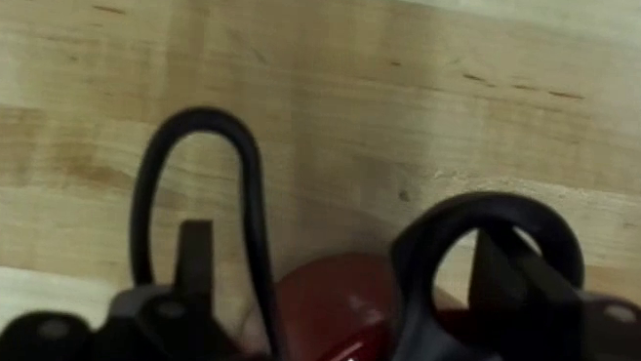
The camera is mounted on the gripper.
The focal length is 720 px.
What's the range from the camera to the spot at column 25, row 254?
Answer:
22.2 cm
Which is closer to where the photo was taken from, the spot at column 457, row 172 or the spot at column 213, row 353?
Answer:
the spot at column 213, row 353
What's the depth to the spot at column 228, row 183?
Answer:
23.4 cm
